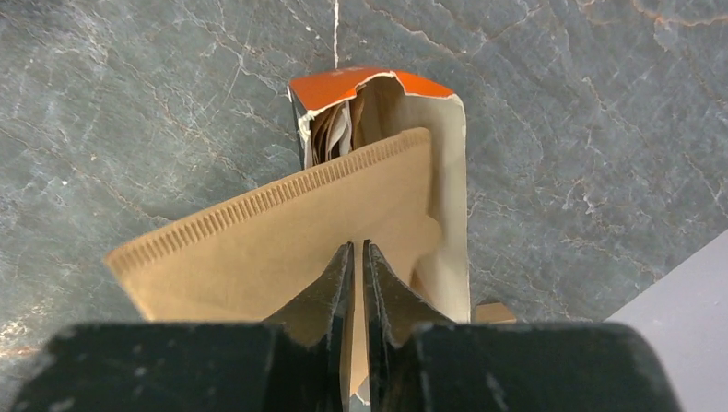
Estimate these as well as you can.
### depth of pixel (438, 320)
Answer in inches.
About 3.2 inches.

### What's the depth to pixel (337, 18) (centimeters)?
About 24.2 centimeters.

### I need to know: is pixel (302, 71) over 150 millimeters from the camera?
Yes.

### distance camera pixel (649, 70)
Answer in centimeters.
About 30.2 centimeters.

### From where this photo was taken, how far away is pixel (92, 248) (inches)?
About 10.1 inches.

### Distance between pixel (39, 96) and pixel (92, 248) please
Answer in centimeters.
About 9.6 centimeters.

